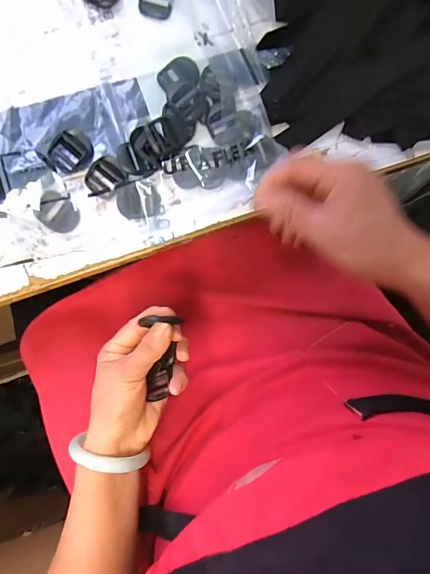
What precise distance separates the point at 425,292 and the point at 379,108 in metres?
0.21

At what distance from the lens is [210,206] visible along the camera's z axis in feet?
1.19

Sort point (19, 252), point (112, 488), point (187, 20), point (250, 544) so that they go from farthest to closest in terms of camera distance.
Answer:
1. point (187, 20)
2. point (19, 252)
3. point (112, 488)
4. point (250, 544)

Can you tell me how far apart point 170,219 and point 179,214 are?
1.0cm

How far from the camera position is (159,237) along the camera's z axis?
35.7cm

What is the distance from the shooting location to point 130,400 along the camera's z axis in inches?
11.56

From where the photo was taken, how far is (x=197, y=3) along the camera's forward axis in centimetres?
36.6

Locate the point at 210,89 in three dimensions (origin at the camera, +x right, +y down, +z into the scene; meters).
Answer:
(-0.004, -0.187, 0.363)

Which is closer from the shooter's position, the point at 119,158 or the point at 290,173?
the point at 290,173

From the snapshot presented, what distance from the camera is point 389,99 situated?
14.31 inches

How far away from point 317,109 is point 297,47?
0.06 metres

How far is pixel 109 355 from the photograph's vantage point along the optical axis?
31.8 cm

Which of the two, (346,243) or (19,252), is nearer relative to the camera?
(346,243)

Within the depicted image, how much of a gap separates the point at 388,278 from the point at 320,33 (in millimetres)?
262

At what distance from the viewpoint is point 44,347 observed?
1.384 ft

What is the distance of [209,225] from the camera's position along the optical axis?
0.36 m

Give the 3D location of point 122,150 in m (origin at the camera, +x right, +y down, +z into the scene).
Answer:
(-0.086, -0.125, 0.348)

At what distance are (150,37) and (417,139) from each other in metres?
0.28

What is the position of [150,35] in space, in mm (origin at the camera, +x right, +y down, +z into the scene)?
(-62, -242, 376)

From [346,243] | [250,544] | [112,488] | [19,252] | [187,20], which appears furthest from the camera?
[187,20]

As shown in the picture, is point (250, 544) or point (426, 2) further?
point (426, 2)

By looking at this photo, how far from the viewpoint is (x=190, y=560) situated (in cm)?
22.0

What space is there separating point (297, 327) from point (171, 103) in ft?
0.89
